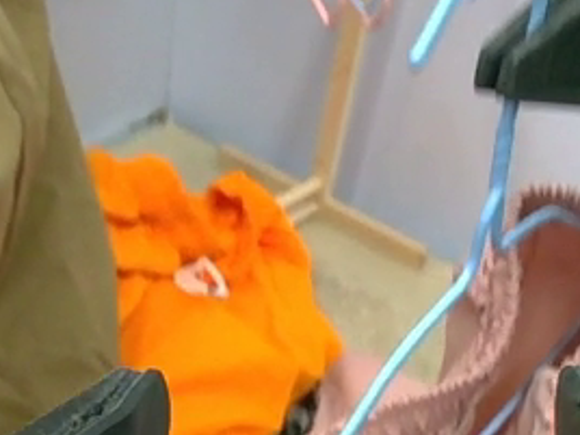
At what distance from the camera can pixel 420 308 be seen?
88.7 centimetres

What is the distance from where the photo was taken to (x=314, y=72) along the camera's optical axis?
3.339 feet

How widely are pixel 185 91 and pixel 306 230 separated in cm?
27.8

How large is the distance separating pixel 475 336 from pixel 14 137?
241 millimetres

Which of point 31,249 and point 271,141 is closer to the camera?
point 31,249

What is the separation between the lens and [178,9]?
1104 mm

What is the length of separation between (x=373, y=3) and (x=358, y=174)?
0.20 m

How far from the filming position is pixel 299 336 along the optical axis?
2.391 feet

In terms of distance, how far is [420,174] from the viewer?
99.9 cm

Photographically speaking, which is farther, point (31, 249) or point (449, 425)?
point (31, 249)

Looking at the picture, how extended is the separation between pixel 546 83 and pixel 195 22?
2.927ft

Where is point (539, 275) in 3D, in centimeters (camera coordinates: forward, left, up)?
(37.0, -10.2, -2.4)

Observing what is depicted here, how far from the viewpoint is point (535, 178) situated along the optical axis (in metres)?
0.92

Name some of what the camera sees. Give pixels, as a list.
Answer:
- cloth [351,386]
- hanger [503,154]

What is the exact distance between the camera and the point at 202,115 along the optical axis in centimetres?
113.9

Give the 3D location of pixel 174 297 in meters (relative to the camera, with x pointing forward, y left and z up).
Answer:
(0.693, 0.082, -0.058)

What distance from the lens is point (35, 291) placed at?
0.57 m

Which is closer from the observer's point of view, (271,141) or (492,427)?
(492,427)
